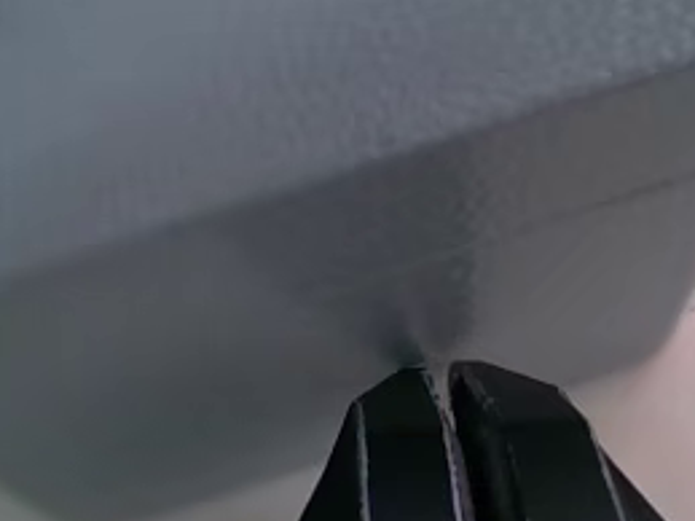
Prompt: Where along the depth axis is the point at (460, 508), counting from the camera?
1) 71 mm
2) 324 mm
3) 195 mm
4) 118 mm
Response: 1

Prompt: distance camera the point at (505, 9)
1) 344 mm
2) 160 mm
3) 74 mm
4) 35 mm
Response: 3

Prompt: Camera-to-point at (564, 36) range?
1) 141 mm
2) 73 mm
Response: 2

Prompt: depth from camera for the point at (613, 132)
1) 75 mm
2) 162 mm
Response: 1

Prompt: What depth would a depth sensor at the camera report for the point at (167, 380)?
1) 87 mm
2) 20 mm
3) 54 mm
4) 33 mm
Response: 1

